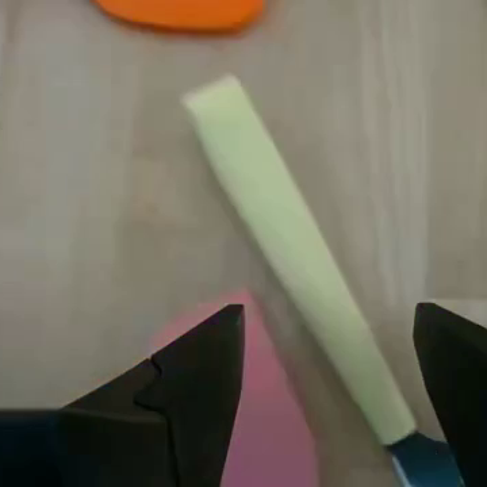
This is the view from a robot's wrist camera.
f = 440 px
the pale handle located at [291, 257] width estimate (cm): 1.7
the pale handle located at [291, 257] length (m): 0.117
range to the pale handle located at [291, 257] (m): 0.123
